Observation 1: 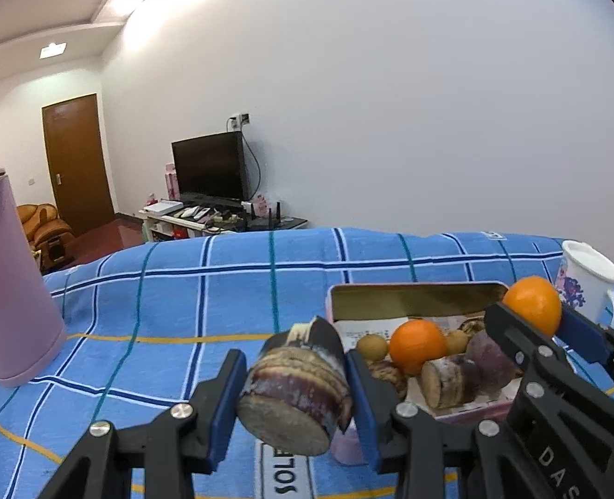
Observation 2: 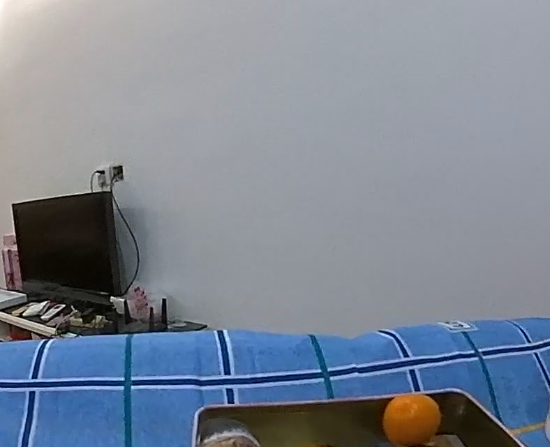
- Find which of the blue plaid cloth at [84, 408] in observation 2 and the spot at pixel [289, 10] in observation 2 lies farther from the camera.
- the spot at pixel [289, 10] in observation 2
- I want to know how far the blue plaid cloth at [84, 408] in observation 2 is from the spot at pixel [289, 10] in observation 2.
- 57.3 in
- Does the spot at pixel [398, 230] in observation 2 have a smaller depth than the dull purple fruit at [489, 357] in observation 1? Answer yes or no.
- no
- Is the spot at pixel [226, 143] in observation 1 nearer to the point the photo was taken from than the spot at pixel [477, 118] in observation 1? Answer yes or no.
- no
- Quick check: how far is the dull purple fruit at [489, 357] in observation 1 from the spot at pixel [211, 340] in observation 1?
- 9.8 in
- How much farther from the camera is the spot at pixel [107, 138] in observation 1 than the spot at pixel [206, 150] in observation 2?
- 62.8 in
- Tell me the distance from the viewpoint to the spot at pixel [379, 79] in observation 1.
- 44.9 in
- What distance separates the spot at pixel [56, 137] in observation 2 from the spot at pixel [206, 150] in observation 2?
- 38.5 in
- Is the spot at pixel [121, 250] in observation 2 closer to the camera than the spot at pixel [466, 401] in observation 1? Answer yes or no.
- no
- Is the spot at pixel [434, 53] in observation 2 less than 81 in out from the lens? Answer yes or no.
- yes
